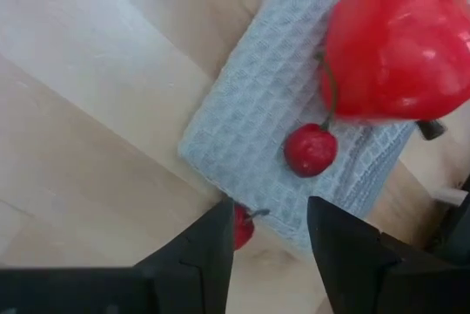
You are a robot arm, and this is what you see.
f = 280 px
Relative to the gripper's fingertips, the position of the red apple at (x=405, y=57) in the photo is higher.
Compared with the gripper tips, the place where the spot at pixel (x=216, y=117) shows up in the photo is higher.
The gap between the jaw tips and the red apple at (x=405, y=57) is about 70 millimeters.
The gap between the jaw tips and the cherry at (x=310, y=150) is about 29 millimeters.
